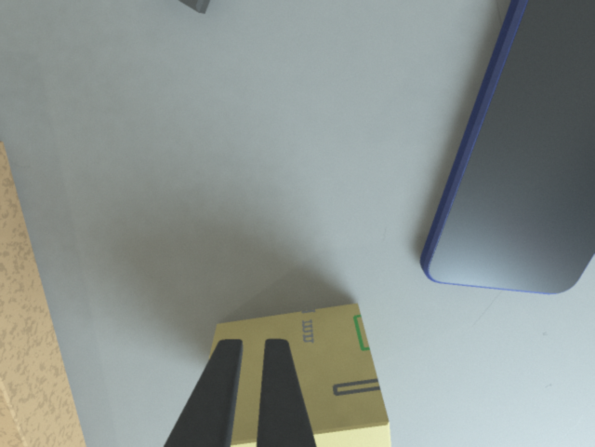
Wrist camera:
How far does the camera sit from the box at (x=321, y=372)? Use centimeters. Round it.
around 15 centimeters
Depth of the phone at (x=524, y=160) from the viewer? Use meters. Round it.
around 0.14 meters
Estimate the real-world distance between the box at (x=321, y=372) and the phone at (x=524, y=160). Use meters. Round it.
around 0.11 meters
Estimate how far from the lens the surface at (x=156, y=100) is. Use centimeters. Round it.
around 13 centimeters
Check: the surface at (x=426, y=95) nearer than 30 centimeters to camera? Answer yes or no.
yes
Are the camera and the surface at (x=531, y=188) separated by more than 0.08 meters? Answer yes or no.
yes
